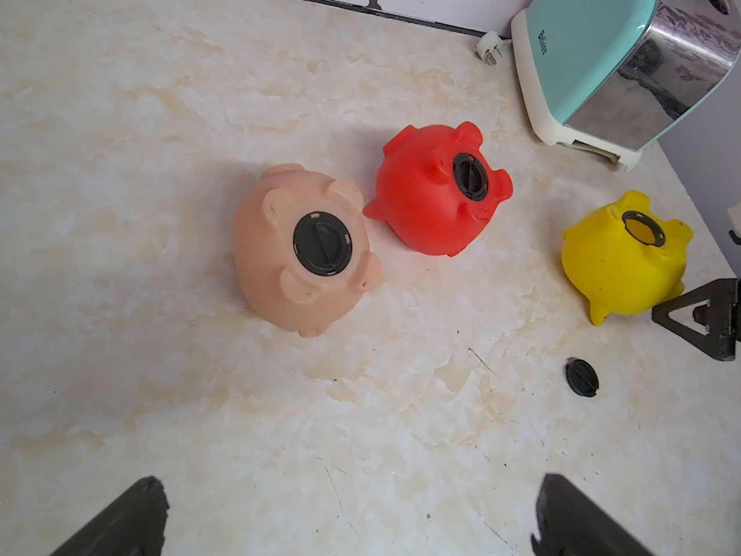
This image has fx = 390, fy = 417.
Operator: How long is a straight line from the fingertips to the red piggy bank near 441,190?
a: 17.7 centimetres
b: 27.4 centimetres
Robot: b: 27.4 centimetres
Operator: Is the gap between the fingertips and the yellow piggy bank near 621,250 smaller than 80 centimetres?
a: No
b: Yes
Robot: b: Yes
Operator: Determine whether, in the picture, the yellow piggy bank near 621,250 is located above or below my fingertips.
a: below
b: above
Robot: b: above
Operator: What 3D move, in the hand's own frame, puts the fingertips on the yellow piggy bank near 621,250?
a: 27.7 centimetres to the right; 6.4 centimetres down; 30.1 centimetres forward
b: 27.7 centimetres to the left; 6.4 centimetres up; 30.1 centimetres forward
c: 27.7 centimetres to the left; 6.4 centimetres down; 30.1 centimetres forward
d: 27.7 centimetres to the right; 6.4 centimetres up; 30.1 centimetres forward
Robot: a: 27.7 centimetres to the right; 6.4 centimetres down; 30.1 centimetres forward
